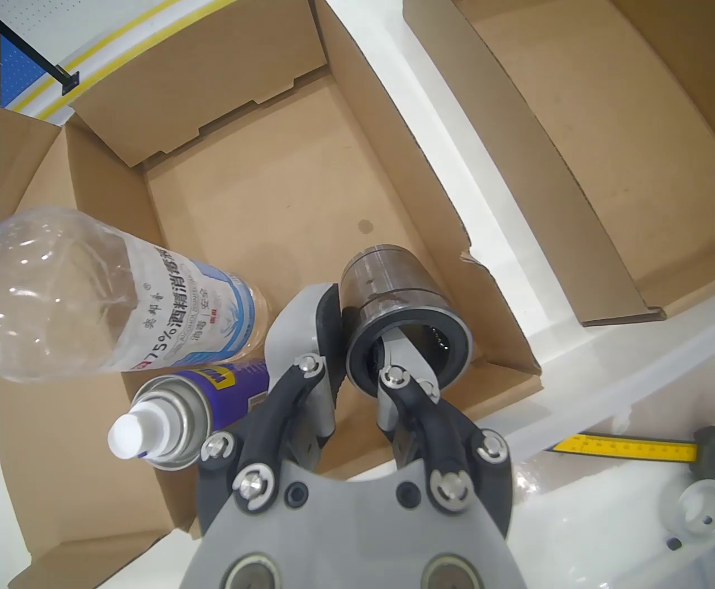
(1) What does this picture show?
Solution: A robotic gripper grasps the rim of a hollow metal cylinder in an open cardboard box that also holds a clear plastic bottle and a spray can.
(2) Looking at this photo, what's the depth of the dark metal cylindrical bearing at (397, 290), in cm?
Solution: Around 11.9 cm.
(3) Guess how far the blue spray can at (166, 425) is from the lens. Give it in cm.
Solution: Around 10.5 cm.
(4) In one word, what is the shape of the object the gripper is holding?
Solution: Cylinder
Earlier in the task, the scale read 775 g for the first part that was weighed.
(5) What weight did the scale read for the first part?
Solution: The scale read 775 g for the first part.
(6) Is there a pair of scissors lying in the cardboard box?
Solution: No, there isn't.
